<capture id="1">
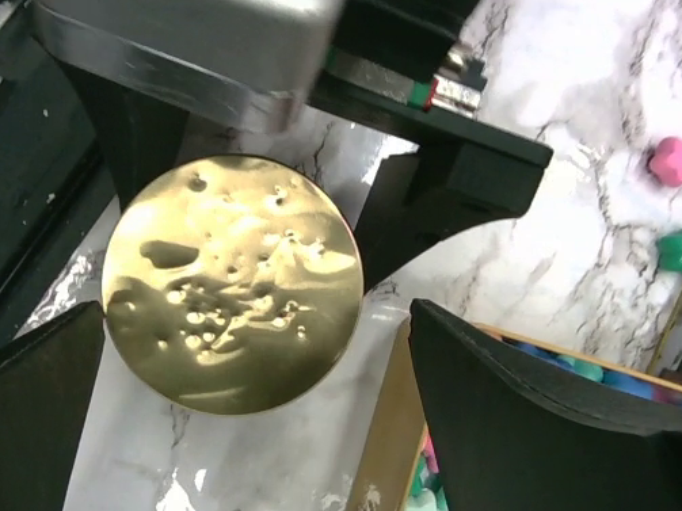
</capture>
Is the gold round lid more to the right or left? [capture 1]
left
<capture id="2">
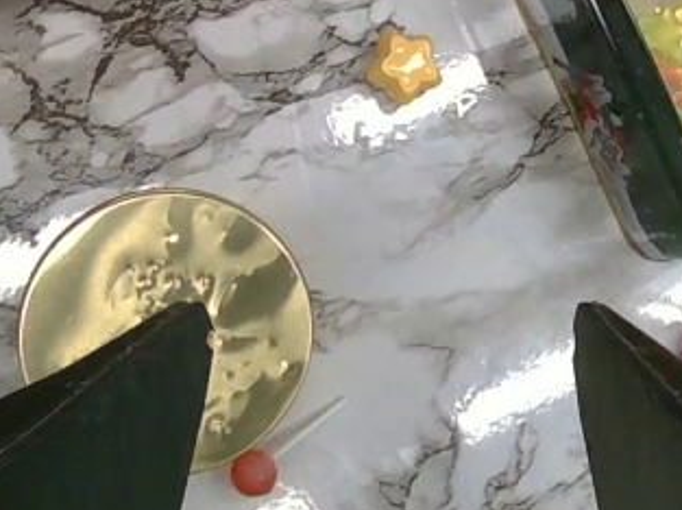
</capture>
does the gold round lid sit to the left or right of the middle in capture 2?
left
